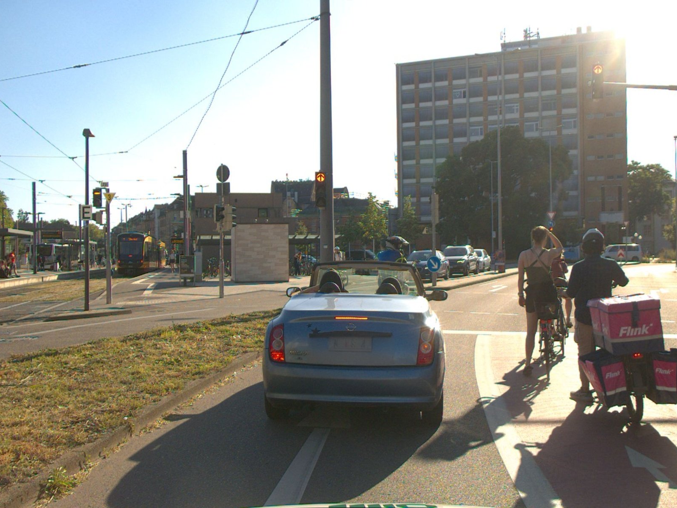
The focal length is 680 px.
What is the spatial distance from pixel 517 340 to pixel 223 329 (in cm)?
506

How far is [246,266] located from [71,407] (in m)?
28.2

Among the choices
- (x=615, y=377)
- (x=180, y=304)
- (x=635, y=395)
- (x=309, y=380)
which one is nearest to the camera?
(x=309, y=380)

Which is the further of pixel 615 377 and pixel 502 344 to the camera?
pixel 502 344

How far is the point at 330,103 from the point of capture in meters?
16.4

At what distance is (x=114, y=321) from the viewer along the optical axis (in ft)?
51.8

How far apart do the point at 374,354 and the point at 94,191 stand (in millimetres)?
14534

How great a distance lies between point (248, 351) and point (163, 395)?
3008 mm

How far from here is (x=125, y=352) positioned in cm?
920

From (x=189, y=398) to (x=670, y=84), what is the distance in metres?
15.0

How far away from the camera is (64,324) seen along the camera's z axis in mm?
15862

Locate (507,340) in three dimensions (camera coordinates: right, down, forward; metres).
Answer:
(2.98, 1.45, 12.00)

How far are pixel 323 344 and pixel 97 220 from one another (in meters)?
17.7

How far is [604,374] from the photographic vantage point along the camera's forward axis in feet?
19.9

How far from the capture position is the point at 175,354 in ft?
30.3

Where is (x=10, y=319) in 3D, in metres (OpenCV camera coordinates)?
(-8.42, 1.60, 17.65)

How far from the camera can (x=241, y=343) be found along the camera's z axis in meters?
10.3

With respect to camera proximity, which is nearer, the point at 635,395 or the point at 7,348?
the point at 635,395

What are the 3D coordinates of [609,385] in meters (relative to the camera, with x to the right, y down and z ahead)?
(2.42, 1.11, 6.08)

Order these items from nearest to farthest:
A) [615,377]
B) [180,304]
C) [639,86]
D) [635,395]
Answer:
[615,377], [635,395], [639,86], [180,304]

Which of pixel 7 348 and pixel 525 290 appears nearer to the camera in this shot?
pixel 525 290

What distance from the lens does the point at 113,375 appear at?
25.5 feet

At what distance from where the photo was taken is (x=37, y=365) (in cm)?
832
